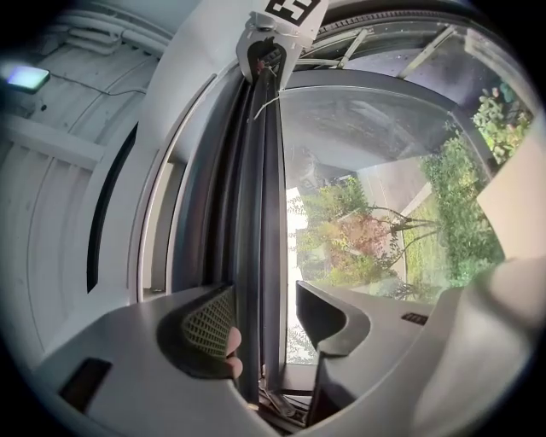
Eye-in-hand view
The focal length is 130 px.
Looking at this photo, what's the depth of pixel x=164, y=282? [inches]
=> Roughly 21.6 in
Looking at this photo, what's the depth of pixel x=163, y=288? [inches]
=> Roughly 21.0 in
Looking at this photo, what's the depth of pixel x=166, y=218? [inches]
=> Roughly 25.0 in
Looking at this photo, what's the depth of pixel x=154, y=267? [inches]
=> Roughly 20.8 in
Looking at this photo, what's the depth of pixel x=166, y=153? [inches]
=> Roughly 6.9 in
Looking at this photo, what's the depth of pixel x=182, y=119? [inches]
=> Roughly 7.7 in
